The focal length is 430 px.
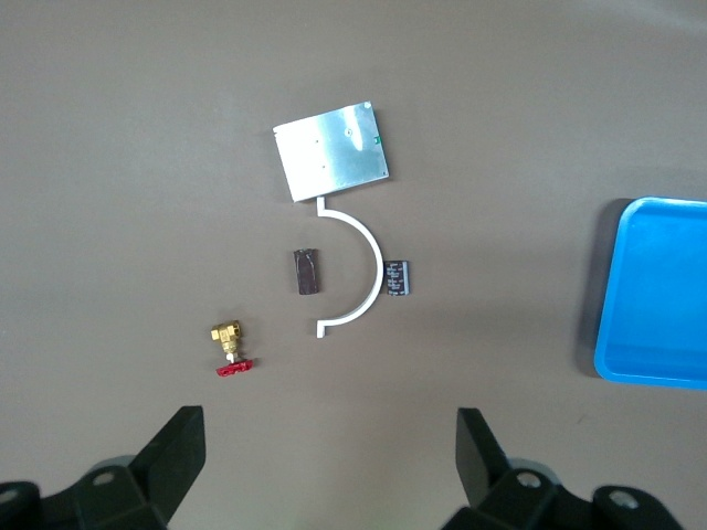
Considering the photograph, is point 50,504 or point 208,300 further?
point 208,300

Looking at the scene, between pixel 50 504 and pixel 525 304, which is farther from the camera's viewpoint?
pixel 525 304

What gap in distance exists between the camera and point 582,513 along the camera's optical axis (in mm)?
99

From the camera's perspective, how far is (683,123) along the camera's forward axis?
1.901 ft

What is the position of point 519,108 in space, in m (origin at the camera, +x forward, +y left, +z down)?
(0.578, -0.221, -0.219)

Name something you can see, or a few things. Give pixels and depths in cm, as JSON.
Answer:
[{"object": "blue tray", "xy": [619, 331], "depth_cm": 62.4}, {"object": "small black cylindrical capacitor", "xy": [398, 277], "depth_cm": 59.9}]

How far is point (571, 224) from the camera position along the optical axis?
60.3cm

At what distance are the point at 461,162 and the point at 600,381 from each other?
390 mm

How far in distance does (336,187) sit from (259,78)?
0.185m

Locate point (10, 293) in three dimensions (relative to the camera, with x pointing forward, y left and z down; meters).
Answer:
(0.627, 0.512, 0.035)

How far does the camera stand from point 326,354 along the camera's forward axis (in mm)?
638

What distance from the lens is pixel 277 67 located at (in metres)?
0.574

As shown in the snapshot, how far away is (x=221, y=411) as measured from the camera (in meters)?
0.655

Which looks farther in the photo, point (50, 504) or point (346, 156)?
point (346, 156)

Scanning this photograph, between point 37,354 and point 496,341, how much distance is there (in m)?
0.691

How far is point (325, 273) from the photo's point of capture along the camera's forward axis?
61.9cm

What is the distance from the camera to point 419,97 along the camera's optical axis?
1.894 feet

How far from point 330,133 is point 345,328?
0.902 feet
